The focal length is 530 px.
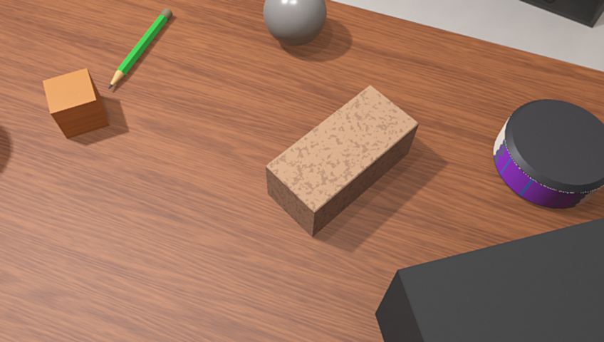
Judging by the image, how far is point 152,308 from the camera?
36.3 centimetres

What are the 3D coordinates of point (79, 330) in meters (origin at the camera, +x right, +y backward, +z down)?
(-0.150, -0.354, 0.108)

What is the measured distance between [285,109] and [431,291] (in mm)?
223

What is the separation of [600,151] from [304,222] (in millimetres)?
228

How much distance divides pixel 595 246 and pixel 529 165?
102 millimetres

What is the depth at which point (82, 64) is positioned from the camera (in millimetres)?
472

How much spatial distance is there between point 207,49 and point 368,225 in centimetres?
22.3

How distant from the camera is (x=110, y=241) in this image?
0.387 meters

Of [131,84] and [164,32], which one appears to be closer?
[131,84]

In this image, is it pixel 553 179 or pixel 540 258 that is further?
pixel 553 179

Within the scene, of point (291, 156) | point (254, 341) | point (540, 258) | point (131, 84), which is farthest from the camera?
point (131, 84)

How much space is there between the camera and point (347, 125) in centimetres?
39.0

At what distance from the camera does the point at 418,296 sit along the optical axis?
0.912 feet

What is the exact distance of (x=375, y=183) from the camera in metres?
0.416

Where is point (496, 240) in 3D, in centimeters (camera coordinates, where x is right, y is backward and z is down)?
(14.5, -39.3, 5.2)

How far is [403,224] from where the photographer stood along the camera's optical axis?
1.306 ft

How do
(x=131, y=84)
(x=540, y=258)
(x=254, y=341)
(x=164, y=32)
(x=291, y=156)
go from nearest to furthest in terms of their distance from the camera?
(x=540, y=258) → (x=254, y=341) → (x=291, y=156) → (x=131, y=84) → (x=164, y=32)

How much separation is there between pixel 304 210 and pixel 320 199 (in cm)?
1.6

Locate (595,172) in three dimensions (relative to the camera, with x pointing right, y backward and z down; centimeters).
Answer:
(21.5, -38.4, 0.1)

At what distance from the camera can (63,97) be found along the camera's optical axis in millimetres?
409

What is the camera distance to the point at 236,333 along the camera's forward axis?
0.355m

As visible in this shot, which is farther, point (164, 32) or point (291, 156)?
point (164, 32)

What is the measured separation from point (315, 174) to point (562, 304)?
17.1 cm
